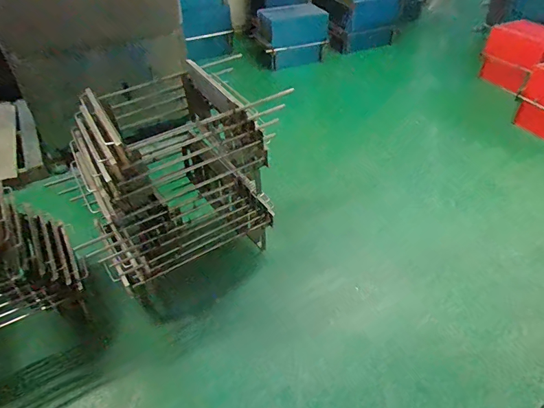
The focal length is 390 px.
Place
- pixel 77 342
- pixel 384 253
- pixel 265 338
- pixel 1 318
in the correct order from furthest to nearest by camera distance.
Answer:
pixel 384 253 > pixel 265 338 > pixel 77 342 > pixel 1 318

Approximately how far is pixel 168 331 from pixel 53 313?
455 mm

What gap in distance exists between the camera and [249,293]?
190.0 cm

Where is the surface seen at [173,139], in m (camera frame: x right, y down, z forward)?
(-0.325, -0.212, 1.277)

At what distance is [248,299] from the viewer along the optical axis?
6.224 ft

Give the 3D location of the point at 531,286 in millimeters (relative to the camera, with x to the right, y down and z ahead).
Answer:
(1362, 430, 2031)

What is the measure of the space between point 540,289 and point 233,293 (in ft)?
5.222

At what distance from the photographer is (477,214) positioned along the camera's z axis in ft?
7.878

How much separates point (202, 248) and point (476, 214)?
67.96 inches

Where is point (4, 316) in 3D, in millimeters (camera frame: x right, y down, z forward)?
(-945, 397, 1369)

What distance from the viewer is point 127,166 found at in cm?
122.1

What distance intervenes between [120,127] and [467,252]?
71.29 inches

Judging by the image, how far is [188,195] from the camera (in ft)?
4.734

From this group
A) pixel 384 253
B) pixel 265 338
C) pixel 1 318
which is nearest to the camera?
pixel 1 318

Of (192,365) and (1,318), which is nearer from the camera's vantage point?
(1,318)

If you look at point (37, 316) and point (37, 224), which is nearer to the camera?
point (37, 316)

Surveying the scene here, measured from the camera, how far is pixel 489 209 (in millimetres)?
2466

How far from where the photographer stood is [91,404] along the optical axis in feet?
4.724

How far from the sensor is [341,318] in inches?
69.02

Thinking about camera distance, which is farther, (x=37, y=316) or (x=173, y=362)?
(x=173, y=362)

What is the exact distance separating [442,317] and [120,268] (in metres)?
1.410

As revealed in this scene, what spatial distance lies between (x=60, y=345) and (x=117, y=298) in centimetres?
26.1

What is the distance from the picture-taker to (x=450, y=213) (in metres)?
2.294
